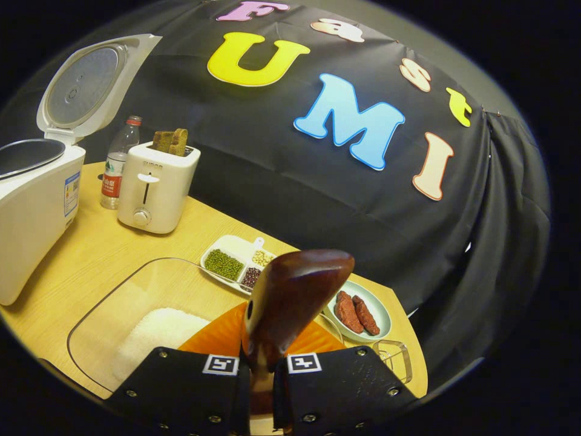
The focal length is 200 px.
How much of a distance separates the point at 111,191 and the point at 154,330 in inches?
11.77

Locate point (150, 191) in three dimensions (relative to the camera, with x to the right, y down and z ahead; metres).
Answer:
(-0.211, -0.049, 0.238)

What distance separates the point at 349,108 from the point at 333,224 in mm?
450

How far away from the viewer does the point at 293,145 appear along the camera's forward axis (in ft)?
1.795

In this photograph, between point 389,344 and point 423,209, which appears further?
point 423,209

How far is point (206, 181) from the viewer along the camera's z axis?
1.806ft

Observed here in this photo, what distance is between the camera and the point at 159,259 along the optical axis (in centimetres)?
24.9

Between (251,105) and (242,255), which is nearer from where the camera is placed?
(242,255)

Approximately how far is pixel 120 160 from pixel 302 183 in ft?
1.595

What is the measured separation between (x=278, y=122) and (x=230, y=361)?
60.5 cm

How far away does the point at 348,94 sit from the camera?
0.507m

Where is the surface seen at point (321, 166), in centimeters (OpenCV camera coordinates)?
(9.8, -17.9, 57.5)

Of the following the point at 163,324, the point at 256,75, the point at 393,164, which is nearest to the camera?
the point at 163,324

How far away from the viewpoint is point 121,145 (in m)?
0.221

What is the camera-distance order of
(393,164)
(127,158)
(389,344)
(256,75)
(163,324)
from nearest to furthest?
(163,324) < (127,158) < (389,344) < (256,75) < (393,164)

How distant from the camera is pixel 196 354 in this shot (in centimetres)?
5.6

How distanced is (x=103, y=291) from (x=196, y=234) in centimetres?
24.3

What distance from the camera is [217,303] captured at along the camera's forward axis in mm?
235

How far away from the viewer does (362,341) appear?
273 mm

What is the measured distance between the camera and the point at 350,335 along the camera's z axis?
10.83 inches

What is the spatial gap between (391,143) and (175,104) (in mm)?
739

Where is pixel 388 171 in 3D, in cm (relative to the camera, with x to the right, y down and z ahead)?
(34.6, -17.9, 59.4)

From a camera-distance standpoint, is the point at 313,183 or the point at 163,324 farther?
the point at 313,183
